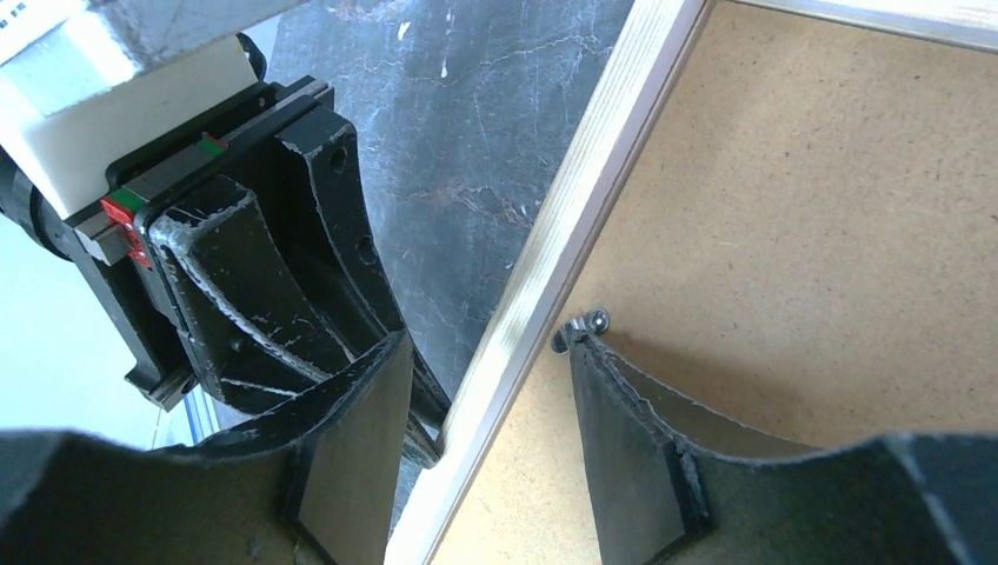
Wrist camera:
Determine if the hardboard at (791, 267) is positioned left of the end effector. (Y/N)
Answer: N
